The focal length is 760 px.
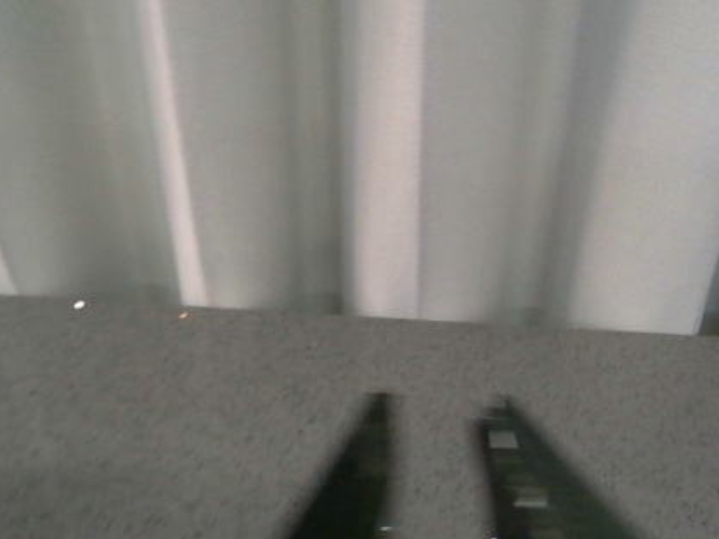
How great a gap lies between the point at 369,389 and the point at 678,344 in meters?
0.23

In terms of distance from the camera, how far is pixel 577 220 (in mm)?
539

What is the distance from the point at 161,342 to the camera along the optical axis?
55.3 centimetres

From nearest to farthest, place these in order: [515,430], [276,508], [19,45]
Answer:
[515,430]
[276,508]
[19,45]

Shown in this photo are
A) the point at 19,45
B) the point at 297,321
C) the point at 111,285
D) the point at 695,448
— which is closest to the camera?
the point at 695,448

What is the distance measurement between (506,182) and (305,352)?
0.611 feet

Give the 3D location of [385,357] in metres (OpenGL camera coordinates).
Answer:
(0.018, -0.063, -0.539)

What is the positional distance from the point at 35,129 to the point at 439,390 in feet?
1.11

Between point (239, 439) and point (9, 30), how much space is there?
306 millimetres

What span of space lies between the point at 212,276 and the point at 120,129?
128mm

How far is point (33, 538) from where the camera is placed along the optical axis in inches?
16.24

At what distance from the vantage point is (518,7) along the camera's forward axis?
45.1cm

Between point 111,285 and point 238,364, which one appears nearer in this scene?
point 238,364

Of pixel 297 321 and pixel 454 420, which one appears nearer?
pixel 454 420

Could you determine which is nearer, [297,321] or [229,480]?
[229,480]

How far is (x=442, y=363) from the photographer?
53.3 centimetres

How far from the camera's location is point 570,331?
1.838 feet

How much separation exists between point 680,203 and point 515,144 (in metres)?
0.11

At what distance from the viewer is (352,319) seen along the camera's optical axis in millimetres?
576

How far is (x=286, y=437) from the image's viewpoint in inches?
18.60

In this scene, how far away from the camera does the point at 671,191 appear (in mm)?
489

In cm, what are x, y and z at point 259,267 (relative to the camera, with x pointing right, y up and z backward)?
(-7.8, 0.1, -58.2)

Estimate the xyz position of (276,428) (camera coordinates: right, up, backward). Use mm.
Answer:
(-53, -101, -480)
